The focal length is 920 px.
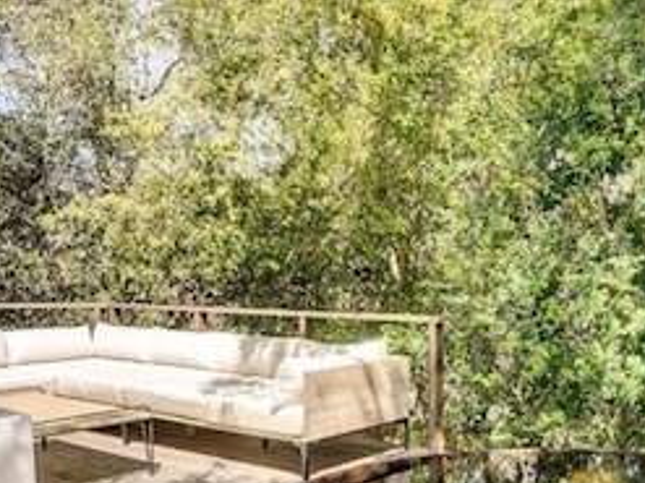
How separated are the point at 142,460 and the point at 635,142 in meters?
4.00

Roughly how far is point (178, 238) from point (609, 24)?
4.46 metres

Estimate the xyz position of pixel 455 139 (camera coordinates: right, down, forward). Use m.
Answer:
(1.16, -0.86, 7.96)

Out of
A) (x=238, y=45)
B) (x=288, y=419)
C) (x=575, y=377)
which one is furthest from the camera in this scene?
(x=238, y=45)

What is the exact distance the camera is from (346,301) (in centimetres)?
957

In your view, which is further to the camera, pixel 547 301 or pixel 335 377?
pixel 547 301

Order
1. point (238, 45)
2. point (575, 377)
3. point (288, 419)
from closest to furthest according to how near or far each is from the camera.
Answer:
point (288, 419), point (575, 377), point (238, 45)

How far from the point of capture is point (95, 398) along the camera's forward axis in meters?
5.73

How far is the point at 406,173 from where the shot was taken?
855cm

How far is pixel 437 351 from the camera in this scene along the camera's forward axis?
5.19 meters

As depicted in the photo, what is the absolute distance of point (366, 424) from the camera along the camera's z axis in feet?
16.4

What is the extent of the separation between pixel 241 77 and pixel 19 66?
2134 mm

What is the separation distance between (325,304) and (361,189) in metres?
1.43

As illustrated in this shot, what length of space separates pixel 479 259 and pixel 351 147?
1.77m

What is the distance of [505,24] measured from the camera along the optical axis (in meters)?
7.36

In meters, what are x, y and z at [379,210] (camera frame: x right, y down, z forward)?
(0.56, -0.28, 8.70)

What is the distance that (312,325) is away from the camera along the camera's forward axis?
996 cm

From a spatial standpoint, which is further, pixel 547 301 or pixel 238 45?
pixel 238 45

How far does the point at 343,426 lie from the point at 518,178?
3053 millimetres

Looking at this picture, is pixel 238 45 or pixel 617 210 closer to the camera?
pixel 617 210

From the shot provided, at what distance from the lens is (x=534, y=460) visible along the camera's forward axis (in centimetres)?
475

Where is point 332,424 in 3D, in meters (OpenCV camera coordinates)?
(0.06, 0.94, 4.69)

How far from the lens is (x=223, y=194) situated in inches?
341
